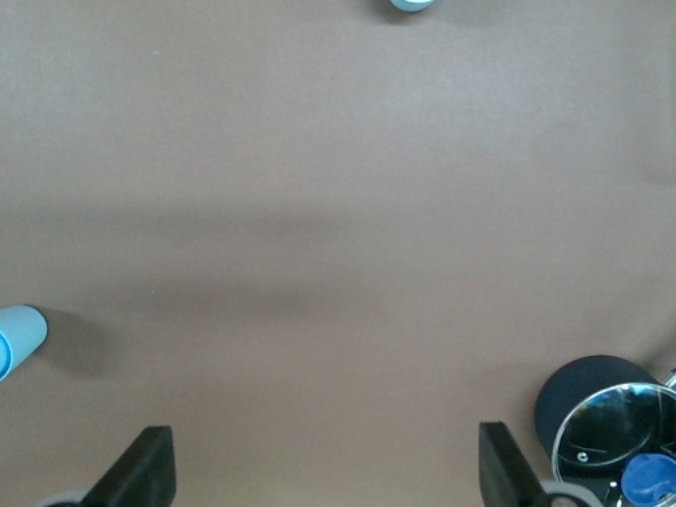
How far is pixel [131, 90] from where the picture was taken? [centimeters] Number only.

59.2

how far away is pixel [466, 118] from the camera in this shot
[centimeters] Number only.

57.4

Distance of pixel [508, 11] from the lens? [centimeters] Number only.

54.7

Tell me how far into the scene pixel [7, 202] sits, measured from the camera. [centimeters] Number only.

62.9

What's the distance to pixel [406, 197] from the camera position? [centimeters] Number only.

59.7

Please tell me the depth of pixel [556, 419] as seen from the camera. [centimeters] Number only.

57.5

